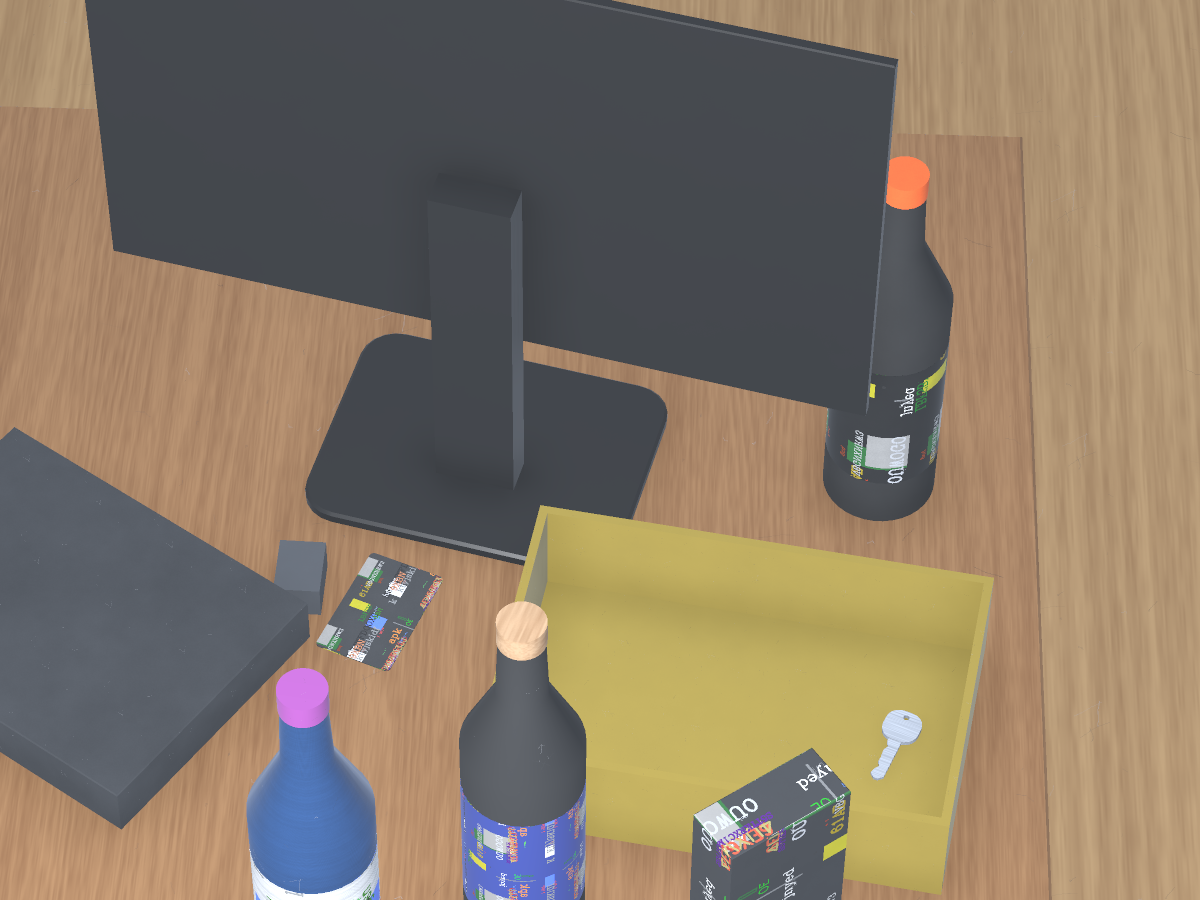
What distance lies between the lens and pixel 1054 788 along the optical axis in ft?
12.430

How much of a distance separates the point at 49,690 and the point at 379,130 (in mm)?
419

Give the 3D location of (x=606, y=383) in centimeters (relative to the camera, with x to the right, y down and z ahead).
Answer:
(0.4, -4.6, 302.0)

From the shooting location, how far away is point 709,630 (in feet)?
9.488

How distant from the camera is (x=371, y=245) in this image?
112.20 inches

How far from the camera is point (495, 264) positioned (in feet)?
9.148

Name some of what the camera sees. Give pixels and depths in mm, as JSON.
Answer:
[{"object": "monitor", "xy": [509, 224], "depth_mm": 2756}, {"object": "card", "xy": [379, 612], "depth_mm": 2902}]

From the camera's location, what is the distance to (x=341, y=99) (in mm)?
2752

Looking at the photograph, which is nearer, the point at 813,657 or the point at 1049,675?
the point at 813,657

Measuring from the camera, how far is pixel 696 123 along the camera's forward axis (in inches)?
105.44

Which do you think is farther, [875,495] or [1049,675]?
[1049,675]

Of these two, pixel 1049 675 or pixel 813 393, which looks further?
pixel 1049 675

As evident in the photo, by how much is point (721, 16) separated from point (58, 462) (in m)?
1.601

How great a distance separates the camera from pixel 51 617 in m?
2.850

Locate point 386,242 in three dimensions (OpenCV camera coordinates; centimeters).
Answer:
(-13.9, -13.5, 284.3)

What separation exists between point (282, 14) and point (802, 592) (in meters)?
0.517

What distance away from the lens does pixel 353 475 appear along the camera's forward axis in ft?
9.729

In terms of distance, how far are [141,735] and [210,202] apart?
0.354m
